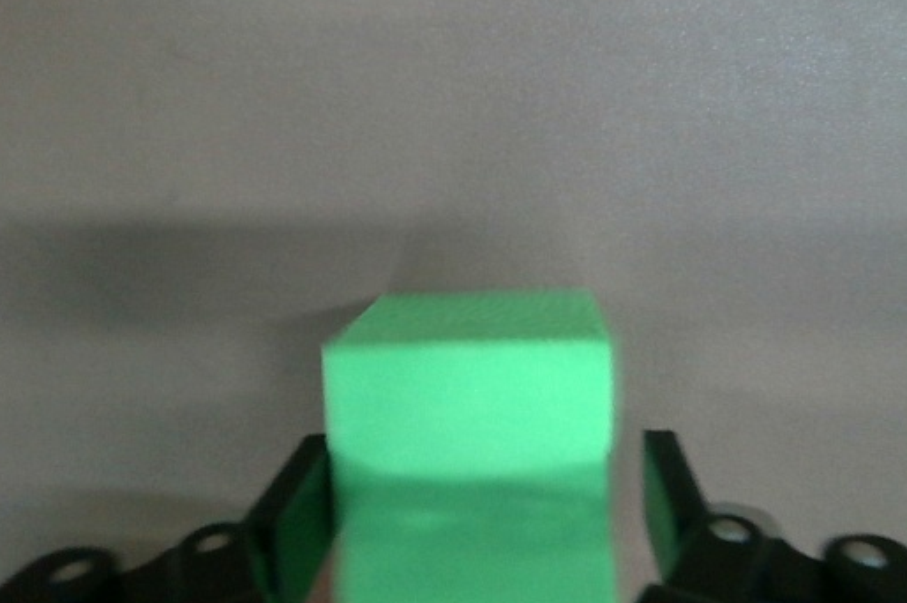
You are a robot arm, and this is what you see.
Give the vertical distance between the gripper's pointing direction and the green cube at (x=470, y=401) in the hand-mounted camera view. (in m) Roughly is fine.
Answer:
0.02 up
